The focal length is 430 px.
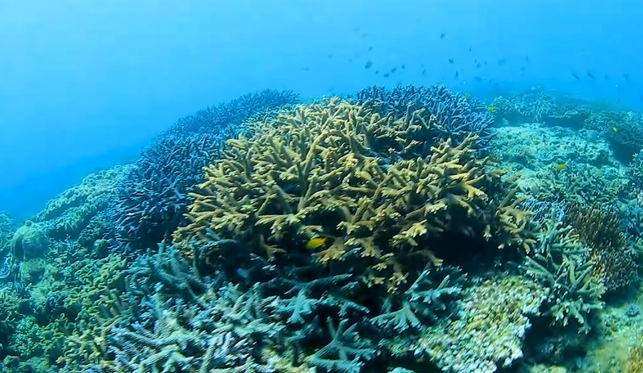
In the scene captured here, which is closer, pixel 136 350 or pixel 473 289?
pixel 136 350

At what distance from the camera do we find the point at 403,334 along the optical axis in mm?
3787

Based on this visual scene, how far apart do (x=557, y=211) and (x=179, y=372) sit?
5.00 m

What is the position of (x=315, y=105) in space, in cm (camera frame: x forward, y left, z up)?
(666, 9, 127)

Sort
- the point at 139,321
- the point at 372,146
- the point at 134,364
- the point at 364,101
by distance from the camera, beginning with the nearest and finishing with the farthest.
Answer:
the point at 134,364, the point at 139,321, the point at 372,146, the point at 364,101

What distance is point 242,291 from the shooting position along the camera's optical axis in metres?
4.07

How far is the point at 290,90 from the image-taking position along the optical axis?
1644 cm

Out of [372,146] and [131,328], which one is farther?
[372,146]

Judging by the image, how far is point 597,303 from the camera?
14.2ft

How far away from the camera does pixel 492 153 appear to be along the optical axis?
7.54 m

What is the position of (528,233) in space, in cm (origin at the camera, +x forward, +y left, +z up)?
(457, -223, -51)

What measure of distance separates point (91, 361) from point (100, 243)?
3908mm

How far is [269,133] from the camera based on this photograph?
230 inches

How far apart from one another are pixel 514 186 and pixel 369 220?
2.06 m

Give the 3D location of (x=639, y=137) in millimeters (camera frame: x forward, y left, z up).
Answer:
(10758, -8041, 1248)

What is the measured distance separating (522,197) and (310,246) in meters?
2.47

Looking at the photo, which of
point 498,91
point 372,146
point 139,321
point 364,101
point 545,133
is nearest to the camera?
point 139,321

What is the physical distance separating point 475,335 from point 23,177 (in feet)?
177

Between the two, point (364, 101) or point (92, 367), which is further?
point (364, 101)

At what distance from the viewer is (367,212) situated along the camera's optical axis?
409 centimetres

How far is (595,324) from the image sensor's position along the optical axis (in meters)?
4.56

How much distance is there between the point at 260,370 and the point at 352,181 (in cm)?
213

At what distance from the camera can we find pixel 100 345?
3861mm
